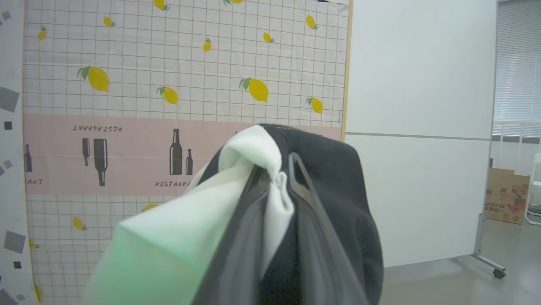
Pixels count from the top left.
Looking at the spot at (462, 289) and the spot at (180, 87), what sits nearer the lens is the spot at (180, 87).
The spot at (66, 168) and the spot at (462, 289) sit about 81 in from each other.
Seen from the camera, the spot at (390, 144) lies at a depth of 34 in.
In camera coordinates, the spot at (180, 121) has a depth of 31 in.
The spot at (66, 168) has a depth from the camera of 29 in.
